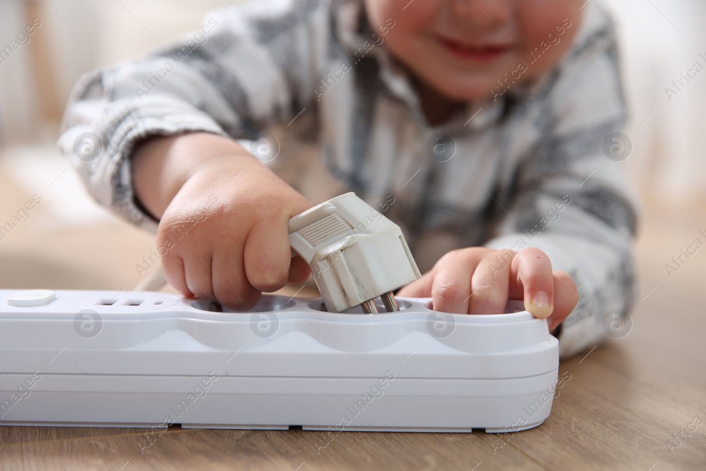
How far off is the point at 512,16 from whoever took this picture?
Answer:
21.0 inches
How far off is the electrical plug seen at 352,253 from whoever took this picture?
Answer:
14.4 inches
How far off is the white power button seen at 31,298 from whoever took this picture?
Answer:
14.7 inches
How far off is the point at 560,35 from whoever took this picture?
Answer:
21.5 inches
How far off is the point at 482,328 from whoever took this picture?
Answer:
14.3 inches
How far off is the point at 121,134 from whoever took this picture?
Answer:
19.5 inches
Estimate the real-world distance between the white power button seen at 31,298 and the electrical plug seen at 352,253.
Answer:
5.4 inches
